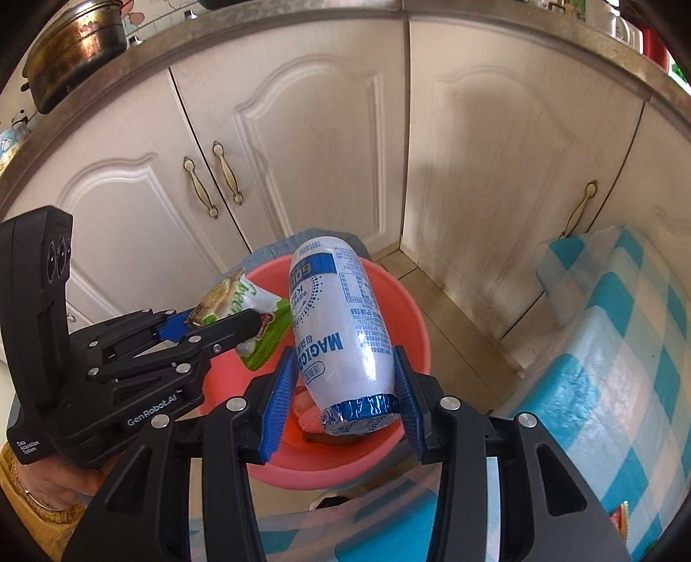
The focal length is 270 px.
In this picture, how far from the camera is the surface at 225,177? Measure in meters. Around 0.385 meters.
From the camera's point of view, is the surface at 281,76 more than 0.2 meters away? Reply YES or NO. YES.
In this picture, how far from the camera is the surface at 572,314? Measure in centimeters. Around 29.2 centimeters.
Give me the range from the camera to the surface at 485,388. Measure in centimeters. Around 62.8 centimeters.
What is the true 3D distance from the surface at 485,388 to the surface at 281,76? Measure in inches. Around 33.2 inches.
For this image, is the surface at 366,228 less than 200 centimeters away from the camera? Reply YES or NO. YES.
